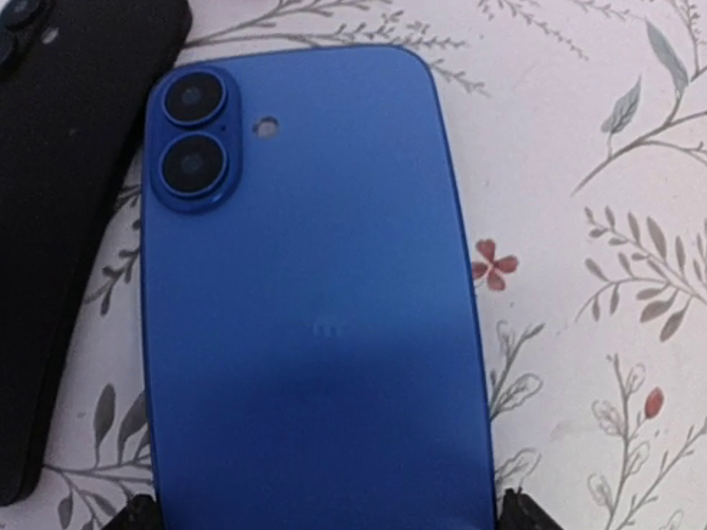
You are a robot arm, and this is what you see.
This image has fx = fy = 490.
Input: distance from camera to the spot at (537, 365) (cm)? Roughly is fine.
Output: 11 centimetres
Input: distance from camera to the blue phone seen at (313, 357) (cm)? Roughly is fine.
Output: 10 centimetres
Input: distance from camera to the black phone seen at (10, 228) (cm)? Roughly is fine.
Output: 10 centimetres
